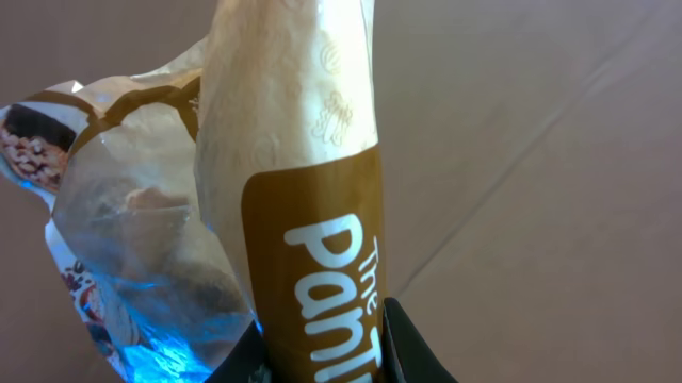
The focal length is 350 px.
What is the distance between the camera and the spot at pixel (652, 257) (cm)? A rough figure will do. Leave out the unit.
21
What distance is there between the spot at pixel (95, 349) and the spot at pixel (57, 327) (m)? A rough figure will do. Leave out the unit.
0.03
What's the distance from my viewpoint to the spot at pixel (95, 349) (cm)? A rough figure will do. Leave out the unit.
24
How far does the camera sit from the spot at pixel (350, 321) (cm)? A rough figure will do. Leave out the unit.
6
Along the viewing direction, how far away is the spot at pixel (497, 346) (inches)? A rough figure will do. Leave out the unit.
9
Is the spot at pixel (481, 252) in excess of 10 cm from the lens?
yes
